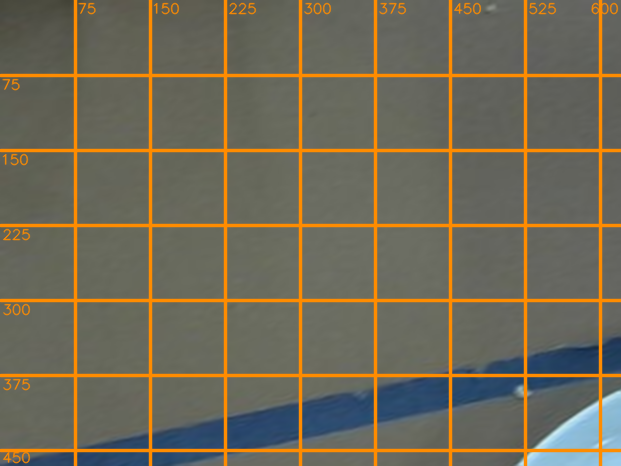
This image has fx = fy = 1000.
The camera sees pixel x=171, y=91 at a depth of 11 inches.
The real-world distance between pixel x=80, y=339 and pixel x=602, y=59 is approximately 7 inches.
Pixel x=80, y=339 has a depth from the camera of 11 inches.
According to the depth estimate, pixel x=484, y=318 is 11 inches from the camera.
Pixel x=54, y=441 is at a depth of 10 inches.
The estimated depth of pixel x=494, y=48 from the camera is 11 inches.
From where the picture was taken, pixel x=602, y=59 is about 11 inches away.
